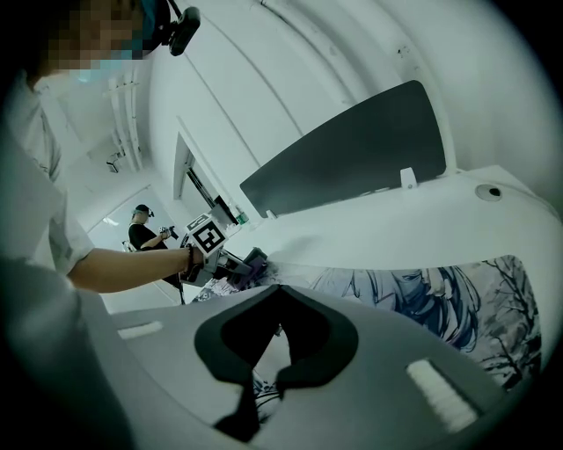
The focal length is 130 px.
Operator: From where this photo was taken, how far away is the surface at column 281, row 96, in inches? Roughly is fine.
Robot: 16
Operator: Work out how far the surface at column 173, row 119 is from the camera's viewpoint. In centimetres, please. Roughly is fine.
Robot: 82
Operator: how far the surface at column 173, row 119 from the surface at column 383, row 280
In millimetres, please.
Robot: 1625
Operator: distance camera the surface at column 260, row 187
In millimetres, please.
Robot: 619
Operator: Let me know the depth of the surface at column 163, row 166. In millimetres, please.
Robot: 1687
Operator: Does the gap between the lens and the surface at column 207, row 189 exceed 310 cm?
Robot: No.
